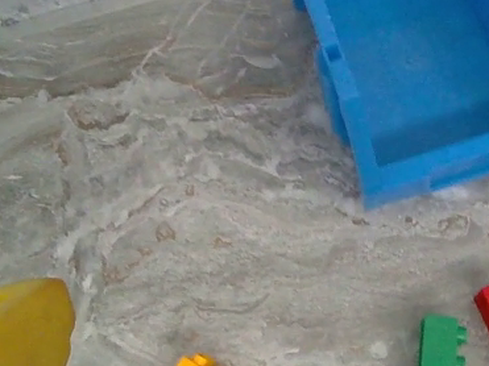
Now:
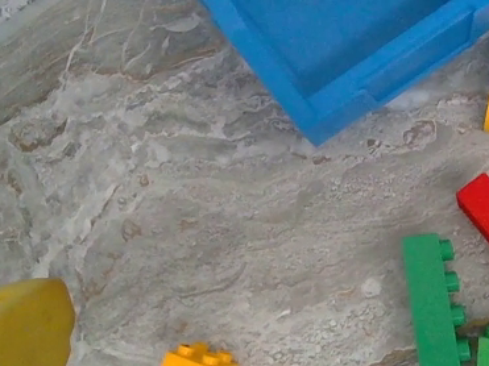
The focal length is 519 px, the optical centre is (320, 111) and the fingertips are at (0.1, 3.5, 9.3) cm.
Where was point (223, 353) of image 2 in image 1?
out of view
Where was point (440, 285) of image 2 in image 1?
[451, 365]
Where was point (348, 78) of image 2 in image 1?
[419, 162]
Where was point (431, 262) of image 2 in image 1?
[447, 342]
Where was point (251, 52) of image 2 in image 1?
[354, 118]
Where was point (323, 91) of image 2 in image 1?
[393, 166]
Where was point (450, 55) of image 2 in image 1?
out of view
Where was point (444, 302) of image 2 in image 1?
out of view
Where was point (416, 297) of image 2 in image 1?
out of view
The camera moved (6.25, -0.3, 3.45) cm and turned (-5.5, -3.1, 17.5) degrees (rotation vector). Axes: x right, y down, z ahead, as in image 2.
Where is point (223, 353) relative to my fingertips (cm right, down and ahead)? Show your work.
In image 1: out of view, so can't triangulate
Depth ≈ 29.2 cm
Right of the camera ≈ -5.5 cm
Down from the camera ≈ 13.8 cm
From the fingertips = (right, down, depth) - fingertips = (-5.5, 13.8, 29.2) - (0.1, 3.5, 9.3) = (-5.6, 10.3, 19.9) cm
Between the fingers? no
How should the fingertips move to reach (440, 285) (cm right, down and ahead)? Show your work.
In image 1: (451, 365)
Lens distortion: small
With the camera's turn undone = (451, 365) rotated by (5.5, 3.1, -17.5) degrees = (538, 257)
Shift in x = 538 - 440 = 98 px
Pixels from centre = 538 - 320 = 218 px
Depth = (focal length · move right - pixels from centre · move ahead) / shift = (519 · 6.25 - 218 · 3.45) / 98 = (3243.75 - 752.1) / 98 = 2491.65 / 98 = 25.4 cm
Right of the camera = (x - centre x) · depth / focal length = (440 - 320) · 25.4 / 519 = 5.9 cm
Down from the camera = (y - centre y) · depth / focal length = (285 - 111) · 25.4 / 519 = 8.5 cm
From the fingertips = (right, down, depth) - fingertips = (5.9, 8.5, 25.4) - (0.1, 3.5, 9.3) = (5.8, 5.0, 16.1) cm
Between the fingers? no
